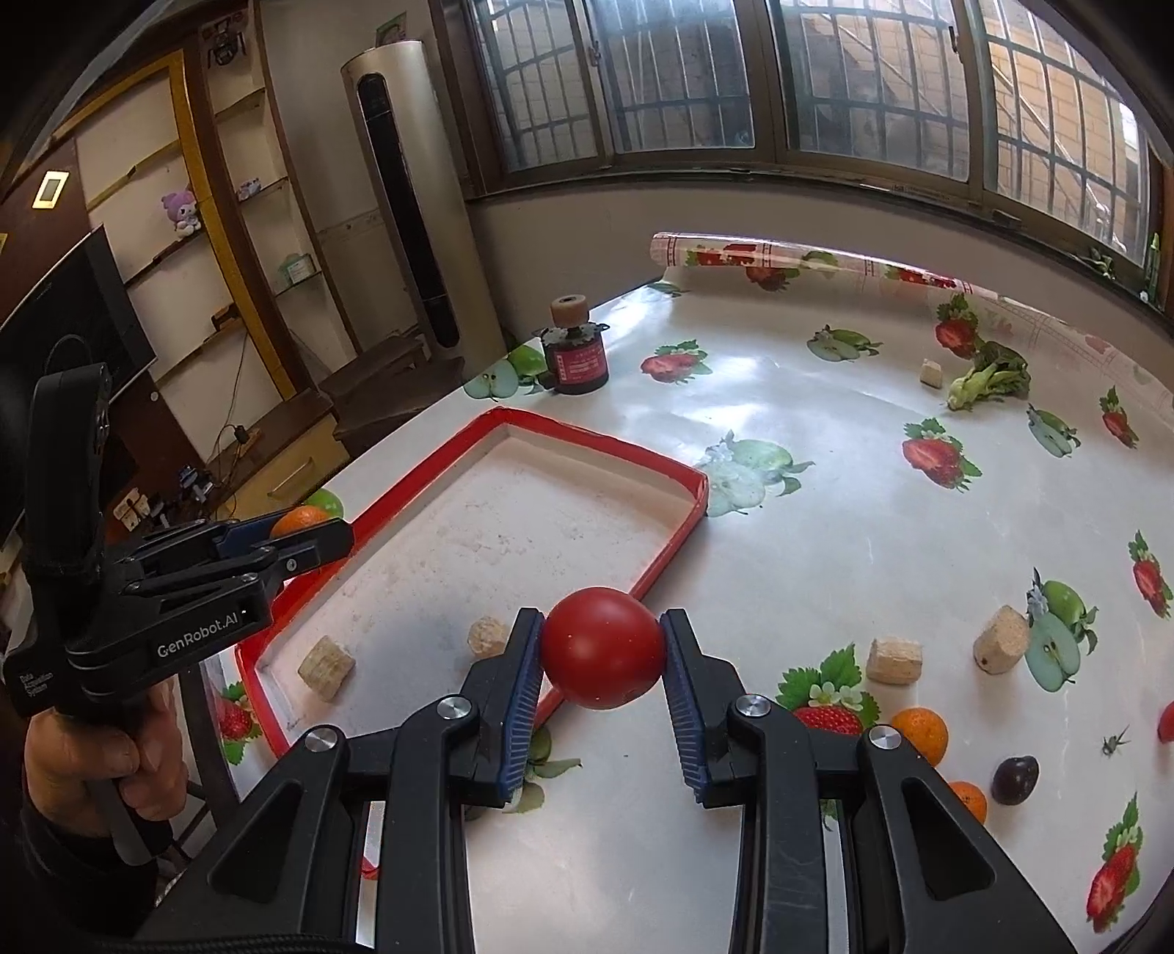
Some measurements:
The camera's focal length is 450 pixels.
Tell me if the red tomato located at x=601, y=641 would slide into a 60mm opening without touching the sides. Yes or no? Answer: Yes.
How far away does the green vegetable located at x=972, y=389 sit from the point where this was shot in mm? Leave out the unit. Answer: 312
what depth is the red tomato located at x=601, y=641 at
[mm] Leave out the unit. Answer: 104
